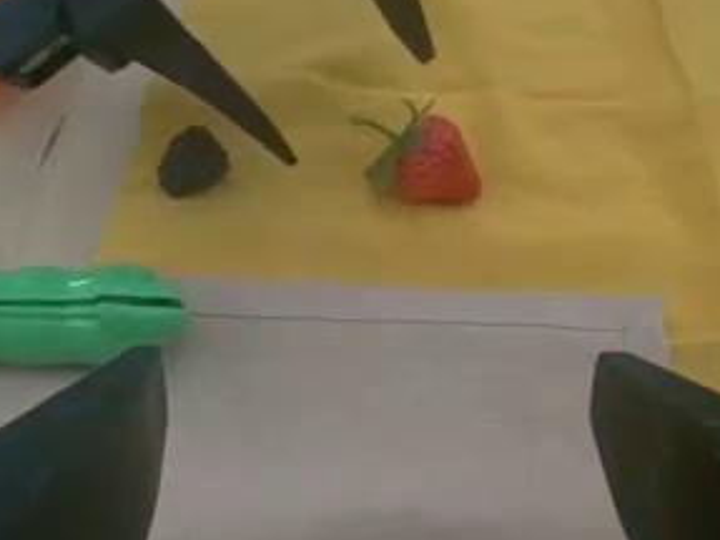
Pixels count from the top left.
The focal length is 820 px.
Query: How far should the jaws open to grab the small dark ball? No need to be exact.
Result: I'd put it at 0.03 m.
